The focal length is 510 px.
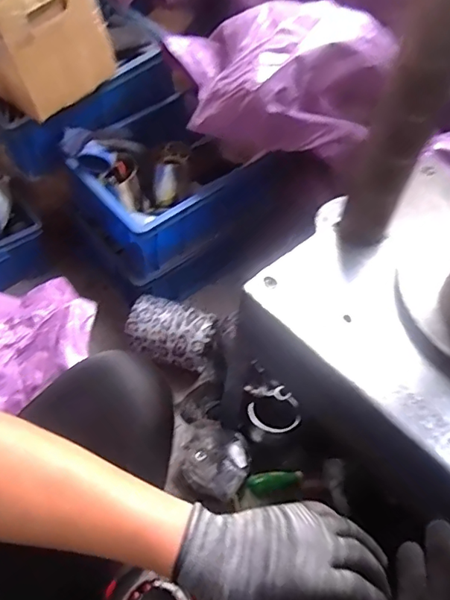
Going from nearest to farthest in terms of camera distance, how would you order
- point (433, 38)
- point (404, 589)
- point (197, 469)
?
point (404, 589)
point (433, 38)
point (197, 469)

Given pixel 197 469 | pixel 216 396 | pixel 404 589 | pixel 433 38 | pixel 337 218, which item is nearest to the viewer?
pixel 404 589

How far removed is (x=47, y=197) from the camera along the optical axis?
1.109 m

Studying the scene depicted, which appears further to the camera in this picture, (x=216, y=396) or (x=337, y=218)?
(x=216, y=396)

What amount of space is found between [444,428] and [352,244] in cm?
25.8

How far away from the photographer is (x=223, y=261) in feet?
3.704

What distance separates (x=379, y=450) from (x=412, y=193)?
16.59 inches

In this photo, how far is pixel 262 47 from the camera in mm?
857

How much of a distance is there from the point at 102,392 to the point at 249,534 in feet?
0.700

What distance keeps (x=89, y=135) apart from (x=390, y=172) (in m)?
0.617

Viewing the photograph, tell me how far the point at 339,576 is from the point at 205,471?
0.534 metres

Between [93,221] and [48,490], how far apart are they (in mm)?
807

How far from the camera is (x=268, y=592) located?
14.90 inches

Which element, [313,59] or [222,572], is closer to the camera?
[222,572]

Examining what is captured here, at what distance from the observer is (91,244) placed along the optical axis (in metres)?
1.161

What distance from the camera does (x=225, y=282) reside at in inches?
46.13

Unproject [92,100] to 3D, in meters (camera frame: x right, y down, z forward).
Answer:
(-0.268, -0.395, 1.011)

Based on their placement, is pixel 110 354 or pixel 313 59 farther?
pixel 313 59

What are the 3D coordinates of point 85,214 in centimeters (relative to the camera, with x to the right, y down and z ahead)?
(-31.8, -19.1, 113.0)

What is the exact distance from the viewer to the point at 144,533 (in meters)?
0.404

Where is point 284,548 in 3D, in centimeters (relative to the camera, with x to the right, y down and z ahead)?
(4.6, 19.5, 39.1)

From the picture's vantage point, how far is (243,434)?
0.923m

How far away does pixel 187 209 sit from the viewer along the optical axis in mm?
938
